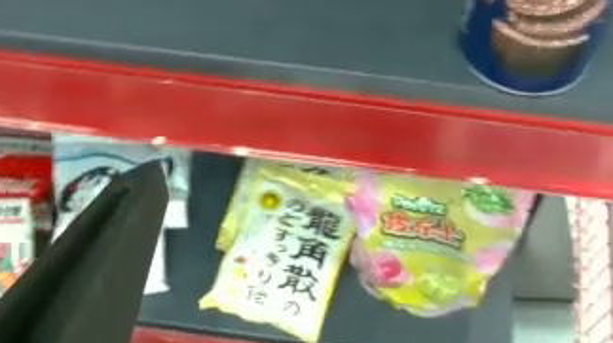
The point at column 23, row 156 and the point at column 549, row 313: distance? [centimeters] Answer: 93.4 centimeters
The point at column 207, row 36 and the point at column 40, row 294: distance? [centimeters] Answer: 24.1 centimeters
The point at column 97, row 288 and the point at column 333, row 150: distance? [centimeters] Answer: 22.8 centimeters
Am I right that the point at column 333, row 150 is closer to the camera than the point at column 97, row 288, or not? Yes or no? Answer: No
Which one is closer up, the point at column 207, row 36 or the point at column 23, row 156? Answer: The point at column 207, row 36
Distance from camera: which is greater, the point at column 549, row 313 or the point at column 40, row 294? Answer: The point at column 549, row 313
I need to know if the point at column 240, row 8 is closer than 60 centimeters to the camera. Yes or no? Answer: Yes
